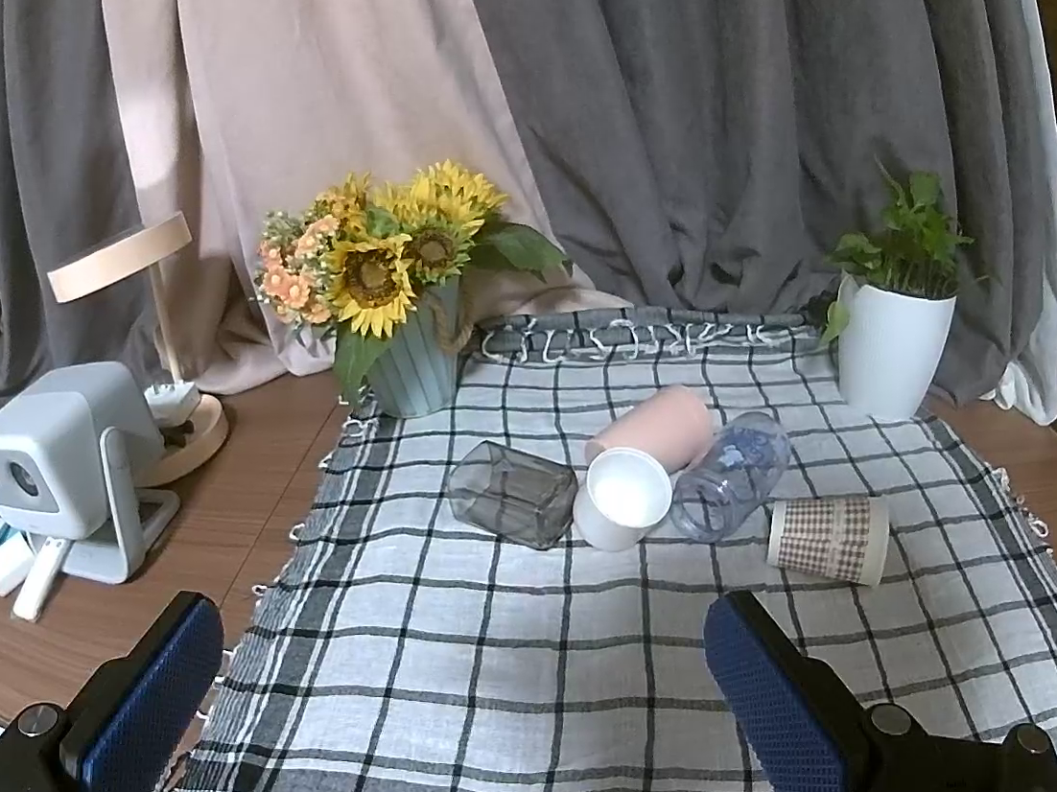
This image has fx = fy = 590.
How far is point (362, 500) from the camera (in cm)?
55.4
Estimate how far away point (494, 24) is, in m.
0.572
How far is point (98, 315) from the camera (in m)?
0.802
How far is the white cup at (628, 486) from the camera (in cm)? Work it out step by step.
True size ≈ 8.0 cm
Edge pixels: (604, 549), (642, 452)
Apparent size = sqrt((642 - 604)^2 + (549 - 452)^2) = 104 px
Depth = focal length * true size / apparent size = 590 * 8.0 / 104 = 45.4 cm
